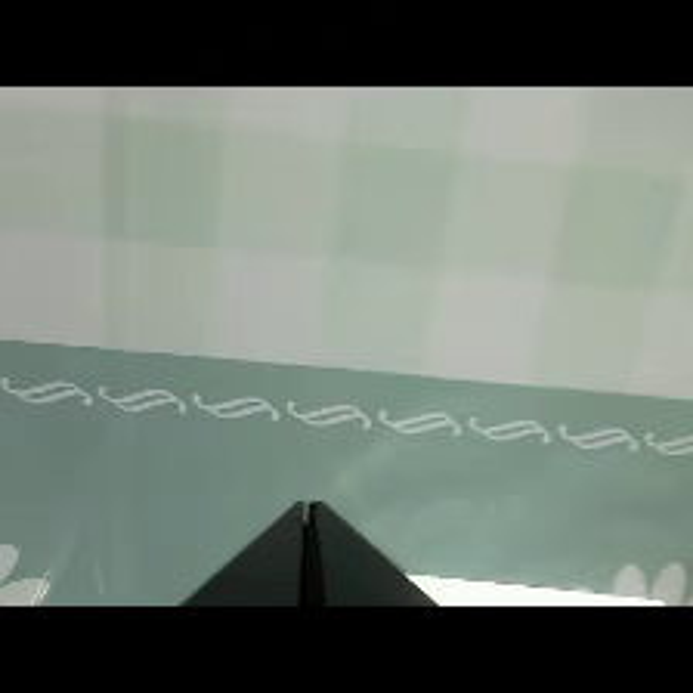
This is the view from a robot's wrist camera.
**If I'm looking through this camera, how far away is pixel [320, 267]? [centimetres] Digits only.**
26

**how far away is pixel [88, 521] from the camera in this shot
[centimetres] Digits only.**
30

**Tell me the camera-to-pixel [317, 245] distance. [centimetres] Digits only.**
26

